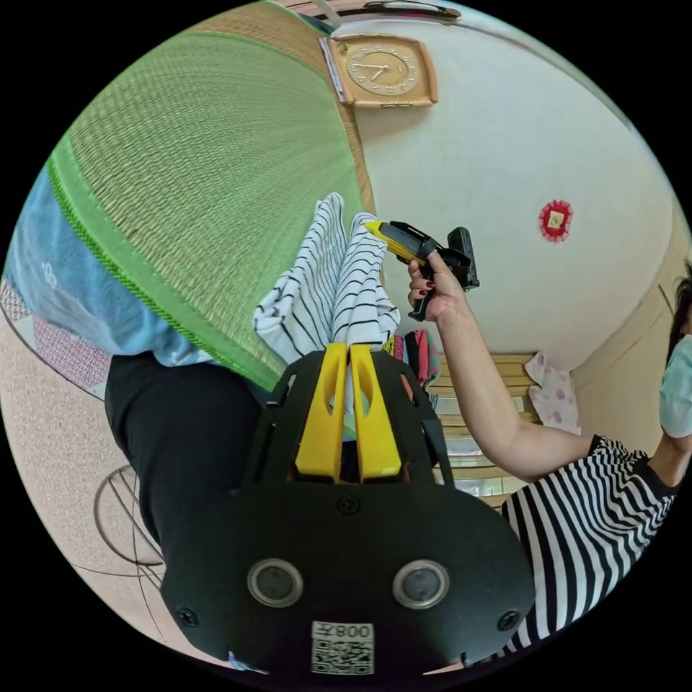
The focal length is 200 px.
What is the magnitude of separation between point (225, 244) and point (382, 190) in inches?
33.86

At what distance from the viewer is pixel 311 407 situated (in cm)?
8.1

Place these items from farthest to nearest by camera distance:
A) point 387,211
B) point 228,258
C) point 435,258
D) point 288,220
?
point 387,211
point 435,258
point 288,220
point 228,258

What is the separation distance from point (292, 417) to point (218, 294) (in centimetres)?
9.2

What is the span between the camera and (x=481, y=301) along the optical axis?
111.6cm

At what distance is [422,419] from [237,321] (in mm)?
126

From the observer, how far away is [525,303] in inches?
39.66

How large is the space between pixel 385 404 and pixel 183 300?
11.5 centimetres

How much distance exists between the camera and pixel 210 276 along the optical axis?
0.335 feet

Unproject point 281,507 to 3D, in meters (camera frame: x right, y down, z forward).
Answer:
(-0.019, 0.043, 0.045)

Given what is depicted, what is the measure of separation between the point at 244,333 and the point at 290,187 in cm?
18.7

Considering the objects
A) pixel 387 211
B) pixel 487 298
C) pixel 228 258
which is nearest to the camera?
pixel 228 258

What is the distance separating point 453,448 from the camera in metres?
1.352

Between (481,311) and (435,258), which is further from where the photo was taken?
(481,311)

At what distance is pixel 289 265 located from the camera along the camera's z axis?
192 mm

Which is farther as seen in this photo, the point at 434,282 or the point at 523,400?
the point at 523,400

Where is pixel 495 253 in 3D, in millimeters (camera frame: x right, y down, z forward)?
(748, -508, 796)

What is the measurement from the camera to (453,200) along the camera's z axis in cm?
64.0

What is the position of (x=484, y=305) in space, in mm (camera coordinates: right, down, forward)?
(895, -311, 1137)

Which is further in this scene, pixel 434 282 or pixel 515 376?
pixel 515 376

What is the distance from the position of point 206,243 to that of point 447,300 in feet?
0.950

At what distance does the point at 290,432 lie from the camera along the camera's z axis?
0.071 m

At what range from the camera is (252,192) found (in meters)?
0.128
